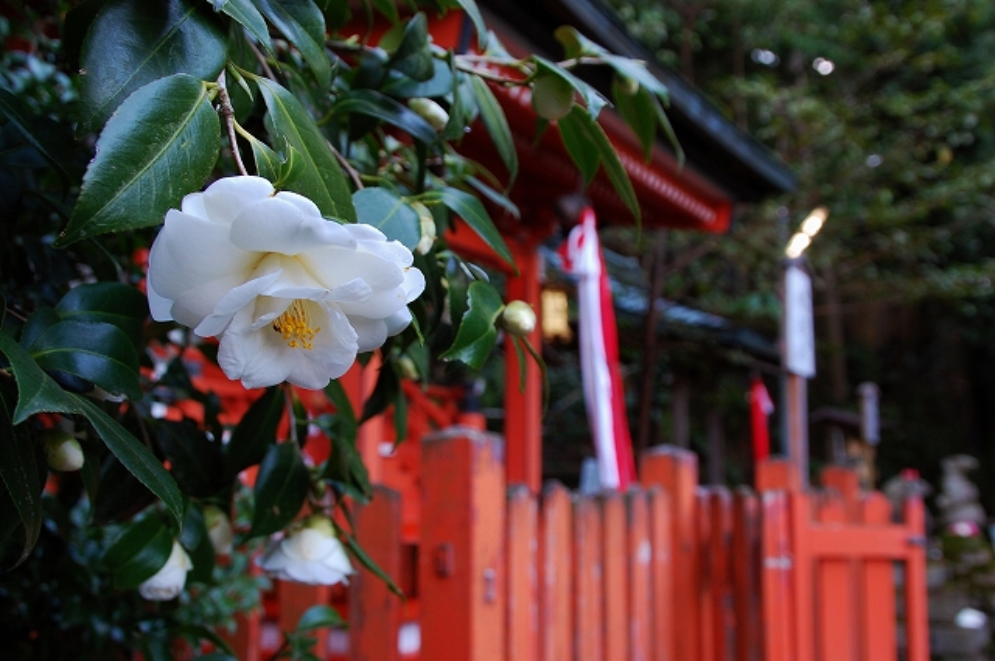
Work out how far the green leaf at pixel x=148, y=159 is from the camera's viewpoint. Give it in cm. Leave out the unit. 45.6
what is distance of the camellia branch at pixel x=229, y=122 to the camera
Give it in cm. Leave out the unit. 47.0
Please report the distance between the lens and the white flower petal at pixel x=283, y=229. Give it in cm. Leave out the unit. 43.9
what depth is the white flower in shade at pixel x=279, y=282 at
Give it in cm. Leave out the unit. 44.6
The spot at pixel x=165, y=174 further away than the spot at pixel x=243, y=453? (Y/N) N
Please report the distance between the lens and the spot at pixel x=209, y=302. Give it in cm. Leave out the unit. 45.3
